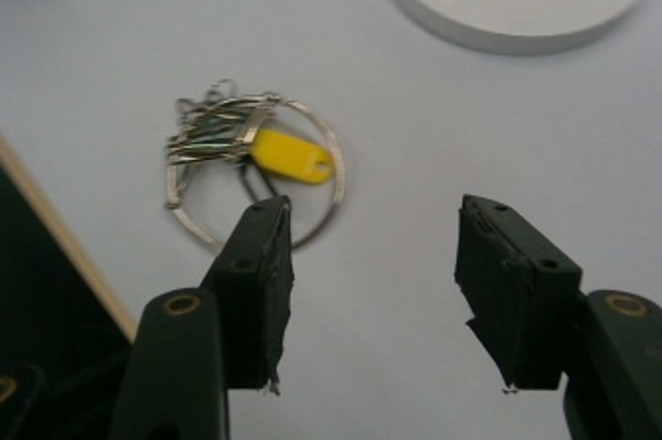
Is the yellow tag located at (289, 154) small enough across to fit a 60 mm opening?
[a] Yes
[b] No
a
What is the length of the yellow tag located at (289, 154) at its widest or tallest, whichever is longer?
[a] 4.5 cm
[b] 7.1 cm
a
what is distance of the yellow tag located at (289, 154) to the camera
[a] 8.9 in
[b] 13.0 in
a
